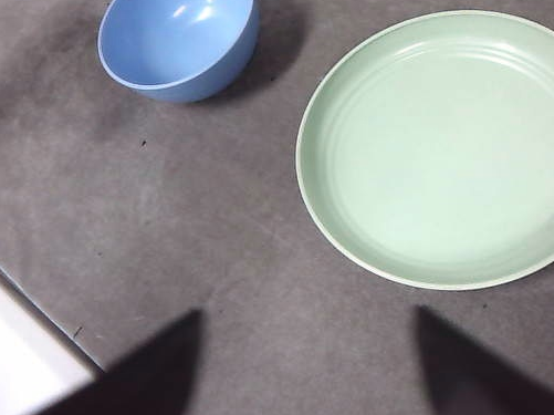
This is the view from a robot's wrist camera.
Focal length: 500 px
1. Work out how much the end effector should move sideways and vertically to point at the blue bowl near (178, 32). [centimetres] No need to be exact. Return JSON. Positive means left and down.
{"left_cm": 12, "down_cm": -5}
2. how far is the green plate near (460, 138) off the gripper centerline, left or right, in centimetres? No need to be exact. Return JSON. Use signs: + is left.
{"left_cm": -11}
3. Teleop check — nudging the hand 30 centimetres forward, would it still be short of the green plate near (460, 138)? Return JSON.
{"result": false}
